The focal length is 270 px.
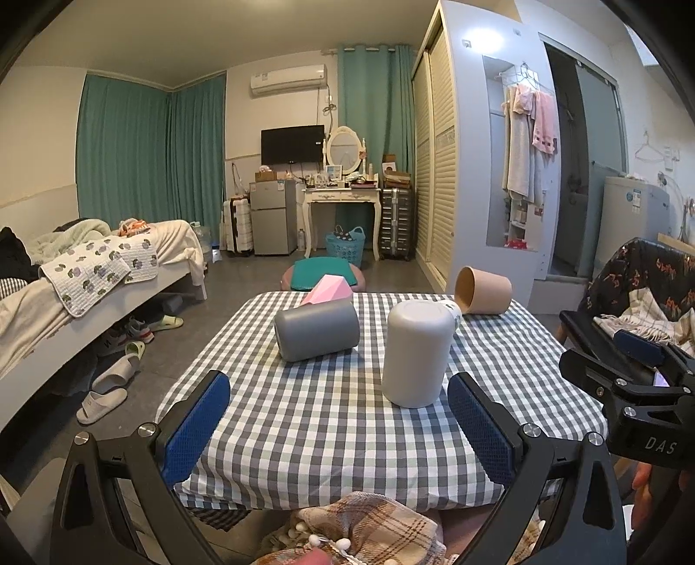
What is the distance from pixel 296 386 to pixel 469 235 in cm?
137.0

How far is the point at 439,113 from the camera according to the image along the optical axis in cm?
153.2

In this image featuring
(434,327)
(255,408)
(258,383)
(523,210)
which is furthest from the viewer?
(523,210)

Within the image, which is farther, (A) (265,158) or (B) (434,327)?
(A) (265,158)

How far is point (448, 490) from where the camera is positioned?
0.548ft

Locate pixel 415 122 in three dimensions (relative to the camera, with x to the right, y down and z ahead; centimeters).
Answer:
(82.7, -186.2, 231.4)

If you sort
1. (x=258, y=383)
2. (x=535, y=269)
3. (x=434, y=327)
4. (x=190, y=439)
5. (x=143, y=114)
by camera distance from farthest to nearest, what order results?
(x=143, y=114) → (x=535, y=269) → (x=258, y=383) → (x=434, y=327) → (x=190, y=439)

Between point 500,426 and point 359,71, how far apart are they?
331.2cm

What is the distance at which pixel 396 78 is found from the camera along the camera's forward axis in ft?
7.030

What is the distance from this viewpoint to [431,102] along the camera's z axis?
1.634m

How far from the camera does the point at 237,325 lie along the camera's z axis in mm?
438

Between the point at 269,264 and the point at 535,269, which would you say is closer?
the point at 535,269

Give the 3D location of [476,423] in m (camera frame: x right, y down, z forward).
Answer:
(0.050, 0.045, 0.080)

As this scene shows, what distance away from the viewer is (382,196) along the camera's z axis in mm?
2384

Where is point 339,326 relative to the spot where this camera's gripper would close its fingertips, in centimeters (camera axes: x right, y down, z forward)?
(0.3, 0.1, 20.6)

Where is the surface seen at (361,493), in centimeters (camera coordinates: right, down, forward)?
(1.8, 15.5, 17.2)

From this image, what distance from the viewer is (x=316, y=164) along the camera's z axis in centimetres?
268.4

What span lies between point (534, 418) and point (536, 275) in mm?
1599

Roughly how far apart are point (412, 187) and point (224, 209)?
2.028 m

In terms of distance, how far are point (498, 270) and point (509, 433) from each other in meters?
1.610

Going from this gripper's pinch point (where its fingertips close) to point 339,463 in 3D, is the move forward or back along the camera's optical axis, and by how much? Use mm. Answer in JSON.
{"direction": "forward", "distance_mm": 72}

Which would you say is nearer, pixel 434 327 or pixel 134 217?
pixel 434 327

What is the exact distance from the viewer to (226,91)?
95.75 inches

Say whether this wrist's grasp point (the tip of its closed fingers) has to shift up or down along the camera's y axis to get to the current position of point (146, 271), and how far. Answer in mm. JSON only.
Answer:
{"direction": "up", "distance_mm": 172}

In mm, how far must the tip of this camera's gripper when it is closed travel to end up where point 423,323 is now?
133

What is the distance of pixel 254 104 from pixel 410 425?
3.488m

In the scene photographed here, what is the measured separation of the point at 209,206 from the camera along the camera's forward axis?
307.5 centimetres
